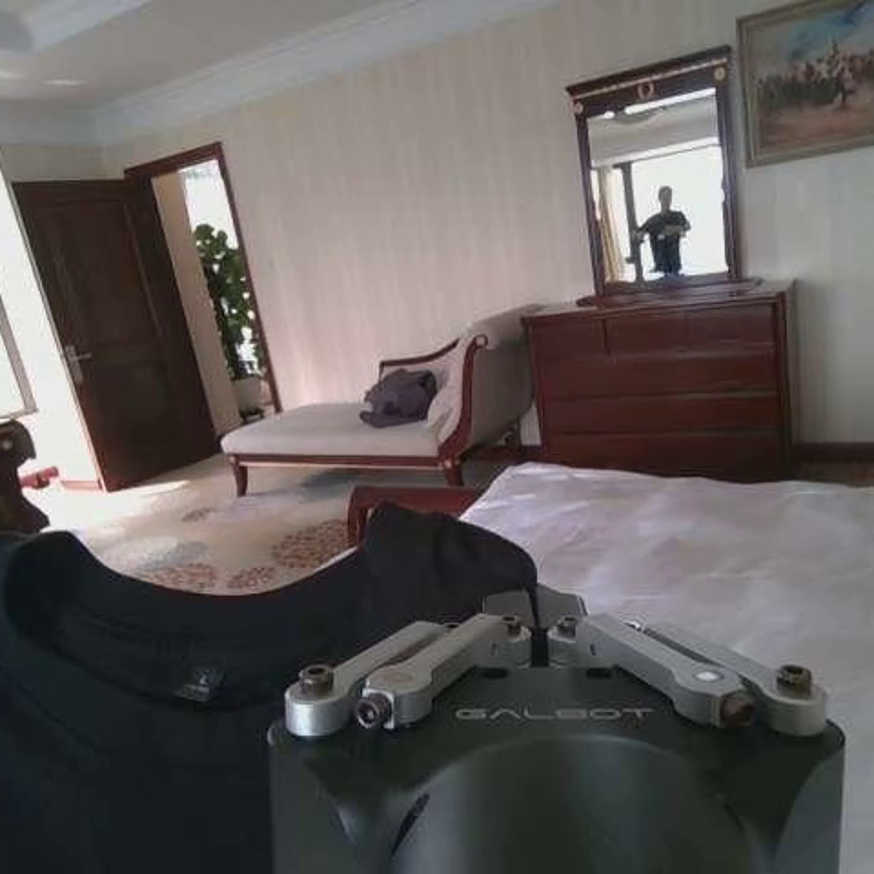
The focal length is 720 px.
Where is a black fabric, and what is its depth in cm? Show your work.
Location: (399, 399)
Opposite edges: (365, 398), (432, 398)
Size in the image = 432 − 365 = 67 px
Actual size ≈ 36.9 cm
Depth = focal length × actual size ÷ size in the image = 720 × 36.9 ÷ 67 = 396.5 cm
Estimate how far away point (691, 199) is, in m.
3.272
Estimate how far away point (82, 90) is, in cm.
414.4
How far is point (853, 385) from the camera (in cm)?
324.0
